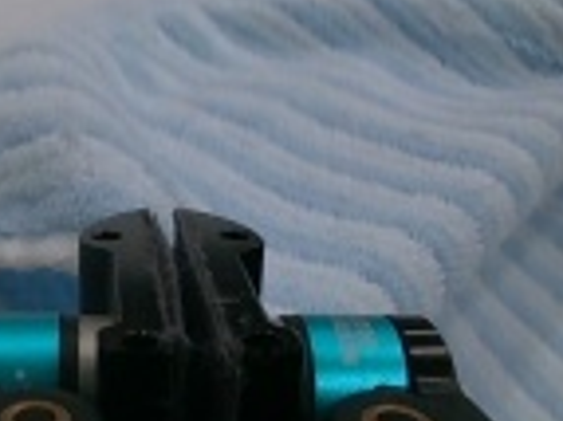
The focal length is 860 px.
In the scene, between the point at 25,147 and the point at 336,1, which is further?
the point at 336,1

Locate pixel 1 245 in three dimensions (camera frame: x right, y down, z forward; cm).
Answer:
(-4.2, 0.5, 12.4)

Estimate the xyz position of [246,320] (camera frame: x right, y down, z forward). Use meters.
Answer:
(-0.004, 0.011, 0.084)

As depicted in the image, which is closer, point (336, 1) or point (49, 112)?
point (49, 112)

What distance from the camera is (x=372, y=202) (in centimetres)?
19.2

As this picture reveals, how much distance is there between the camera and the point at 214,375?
8.0 cm

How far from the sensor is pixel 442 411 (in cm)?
7.8

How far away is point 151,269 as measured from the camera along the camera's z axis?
3.56 inches

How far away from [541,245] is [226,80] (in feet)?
0.341

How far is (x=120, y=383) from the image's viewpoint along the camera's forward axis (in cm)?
7.7

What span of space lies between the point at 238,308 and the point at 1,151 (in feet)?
0.223

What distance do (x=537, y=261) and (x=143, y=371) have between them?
0.627 feet

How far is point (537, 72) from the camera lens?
262 mm

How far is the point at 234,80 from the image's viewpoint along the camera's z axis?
0.211 m

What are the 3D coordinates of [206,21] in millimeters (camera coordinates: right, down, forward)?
(-20, -48, 219)

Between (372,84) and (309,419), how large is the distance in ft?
0.499

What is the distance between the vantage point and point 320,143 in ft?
0.663

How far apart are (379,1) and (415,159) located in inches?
1.76

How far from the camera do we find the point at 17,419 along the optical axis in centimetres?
6.8
